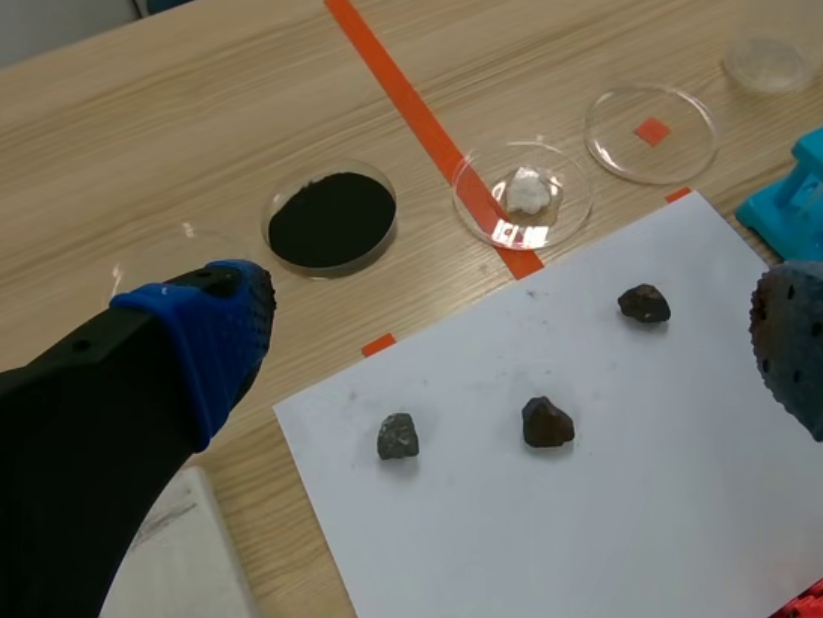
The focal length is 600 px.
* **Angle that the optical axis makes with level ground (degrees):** 61°
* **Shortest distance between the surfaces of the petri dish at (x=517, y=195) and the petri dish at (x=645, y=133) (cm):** 1.6 cm
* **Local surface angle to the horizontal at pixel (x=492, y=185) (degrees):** 2°
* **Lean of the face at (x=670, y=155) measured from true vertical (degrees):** 90°
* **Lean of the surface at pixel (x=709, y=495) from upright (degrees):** 90°
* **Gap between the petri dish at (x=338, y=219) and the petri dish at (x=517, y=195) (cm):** 3.7 cm
